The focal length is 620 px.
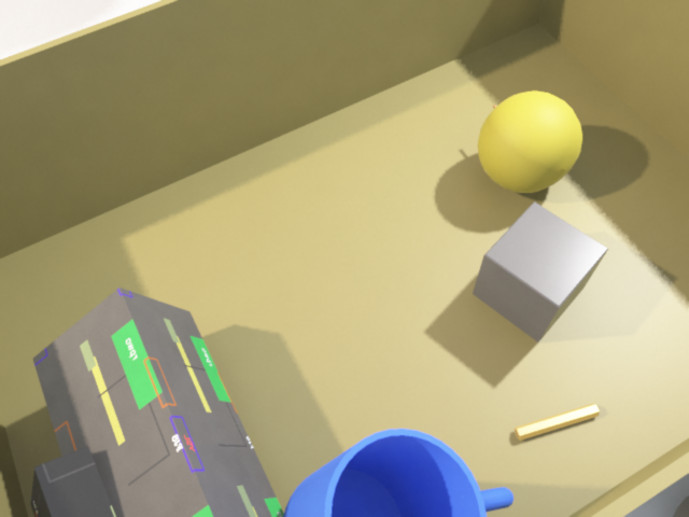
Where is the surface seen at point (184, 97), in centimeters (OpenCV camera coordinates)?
(-12.5, -12.6, 48.3)

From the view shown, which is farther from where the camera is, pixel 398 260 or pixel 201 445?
pixel 398 260

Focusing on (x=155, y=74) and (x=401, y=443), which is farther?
(x=155, y=74)

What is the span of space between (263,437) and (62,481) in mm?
138

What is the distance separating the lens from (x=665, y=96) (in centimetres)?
52.9

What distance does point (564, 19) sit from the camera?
59.8 cm

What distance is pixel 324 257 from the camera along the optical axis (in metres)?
0.50

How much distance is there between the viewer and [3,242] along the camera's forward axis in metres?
0.51

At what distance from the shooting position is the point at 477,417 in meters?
0.43

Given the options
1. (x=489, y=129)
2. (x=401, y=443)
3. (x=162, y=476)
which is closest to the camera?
(x=401, y=443)

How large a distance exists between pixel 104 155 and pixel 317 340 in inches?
8.78

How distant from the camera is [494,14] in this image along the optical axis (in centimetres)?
59.0

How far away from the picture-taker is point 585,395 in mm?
437

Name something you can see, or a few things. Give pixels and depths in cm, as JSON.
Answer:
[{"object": "cube", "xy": [537, 270], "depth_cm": 42.0}, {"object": "mug", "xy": [395, 481], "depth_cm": 36.0}]

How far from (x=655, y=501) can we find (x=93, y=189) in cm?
47.6

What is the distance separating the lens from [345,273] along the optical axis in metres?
0.50

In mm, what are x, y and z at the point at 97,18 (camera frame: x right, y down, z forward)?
(-270, -262, 673)

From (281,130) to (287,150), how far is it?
0.02 m
